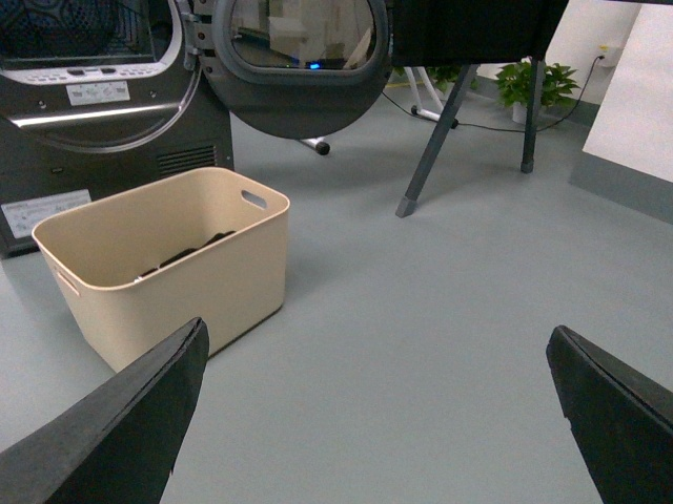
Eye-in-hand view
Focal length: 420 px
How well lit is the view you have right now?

The scene is evenly and brightly lit, with only soft shadows on the floor.

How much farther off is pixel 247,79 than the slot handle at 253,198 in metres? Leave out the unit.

0.146

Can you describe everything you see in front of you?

A beige bin with cut-out handles sits on a smooth grey floor, in front of a dark front-loading machine with its round door open. Behind it are dark angled legs holding up something black, some green potted plants and a cable running to a white wall. Two dark gripper fingers reach in from the lower corners.

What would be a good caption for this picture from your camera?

A beige laundry-style bin on a grey floor beside an open front-loading machine.

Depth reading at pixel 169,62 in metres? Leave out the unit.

1.003

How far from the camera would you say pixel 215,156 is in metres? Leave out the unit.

1.145

